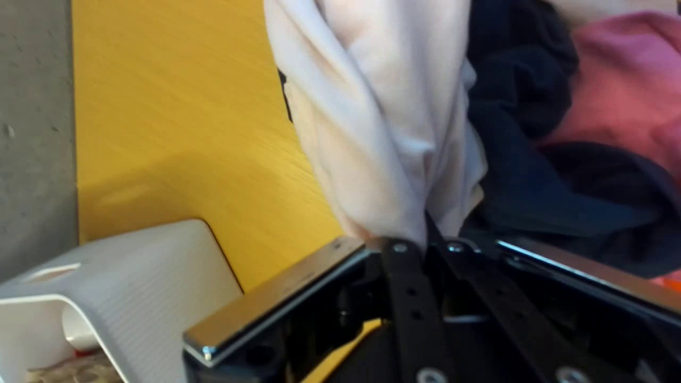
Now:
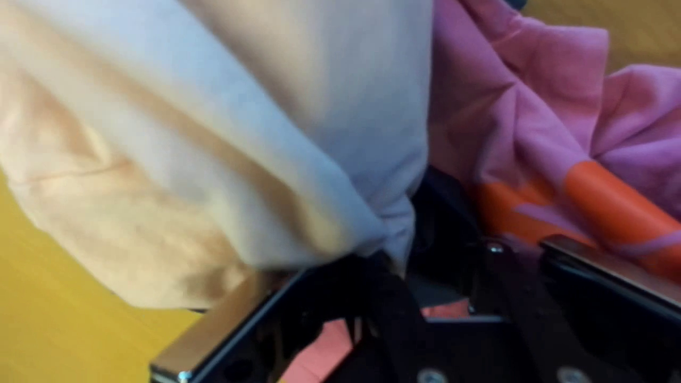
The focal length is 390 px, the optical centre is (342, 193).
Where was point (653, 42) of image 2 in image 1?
out of view
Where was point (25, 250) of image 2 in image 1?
hidden
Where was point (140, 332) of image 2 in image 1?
hidden
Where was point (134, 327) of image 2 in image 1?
hidden
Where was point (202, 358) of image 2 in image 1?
on the gripper
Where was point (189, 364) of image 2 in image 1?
on the gripper
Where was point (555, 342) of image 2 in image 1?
on the gripper
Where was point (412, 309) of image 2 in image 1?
on the gripper
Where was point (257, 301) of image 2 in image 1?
on the gripper
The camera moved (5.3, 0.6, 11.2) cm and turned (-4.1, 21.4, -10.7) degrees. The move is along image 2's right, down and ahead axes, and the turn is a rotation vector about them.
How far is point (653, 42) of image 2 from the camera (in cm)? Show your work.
Match in image 1: out of view, so can't triangulate
Depth ≈ 15.4 cm
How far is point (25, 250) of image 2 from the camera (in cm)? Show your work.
Match in image 1: hidden, so can't triangulate
Depth ≈ 26.5 cm
